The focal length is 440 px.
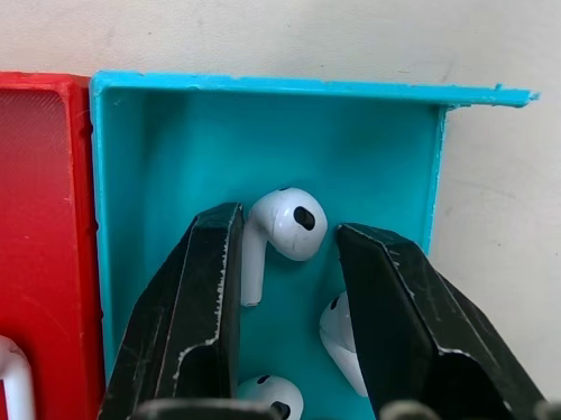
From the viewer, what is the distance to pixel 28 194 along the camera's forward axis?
96mm

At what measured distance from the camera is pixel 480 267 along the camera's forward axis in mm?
118

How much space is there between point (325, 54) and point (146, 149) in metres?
0.05

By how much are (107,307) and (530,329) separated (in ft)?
0.37

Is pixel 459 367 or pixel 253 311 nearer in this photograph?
pixel 459 367

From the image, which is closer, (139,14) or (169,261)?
(169,261)

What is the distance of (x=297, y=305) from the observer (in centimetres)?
11.1

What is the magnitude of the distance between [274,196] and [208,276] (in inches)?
1.26

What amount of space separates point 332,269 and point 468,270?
0.04m

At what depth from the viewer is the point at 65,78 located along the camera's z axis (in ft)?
0.23

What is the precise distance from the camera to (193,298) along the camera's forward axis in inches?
2.53

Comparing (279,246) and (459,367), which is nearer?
(459,367)

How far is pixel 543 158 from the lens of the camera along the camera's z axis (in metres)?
0.11

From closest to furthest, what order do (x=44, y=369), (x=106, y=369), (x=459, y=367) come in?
1. (x=459, y=367)
2. (x=106, y=369)
3. (x=44, y=369)

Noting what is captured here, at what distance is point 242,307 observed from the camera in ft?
0.36

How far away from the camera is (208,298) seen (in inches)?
2.51

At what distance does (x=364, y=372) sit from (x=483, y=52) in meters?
0.08

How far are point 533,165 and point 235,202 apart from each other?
0.249ft

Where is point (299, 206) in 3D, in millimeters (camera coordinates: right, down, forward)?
(4, -1, 94)

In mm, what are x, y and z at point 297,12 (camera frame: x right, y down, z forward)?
(4, -45, 99)

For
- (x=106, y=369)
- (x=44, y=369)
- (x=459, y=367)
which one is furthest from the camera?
(x=44, y=369)

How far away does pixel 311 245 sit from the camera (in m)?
0.10

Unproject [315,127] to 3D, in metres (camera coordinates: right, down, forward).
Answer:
(0.008, -0.019, 0.102)
